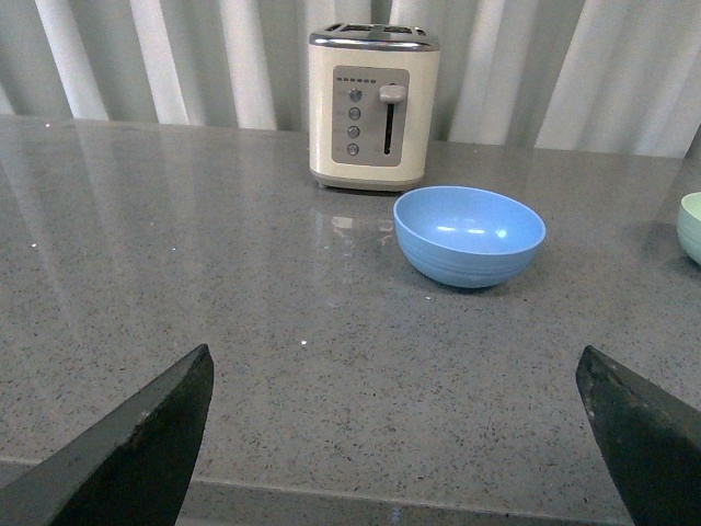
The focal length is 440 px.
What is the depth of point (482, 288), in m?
0.401
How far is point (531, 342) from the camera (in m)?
0.340
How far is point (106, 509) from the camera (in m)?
0.063
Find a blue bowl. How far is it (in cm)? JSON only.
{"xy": [471, 238], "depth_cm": 45.5}
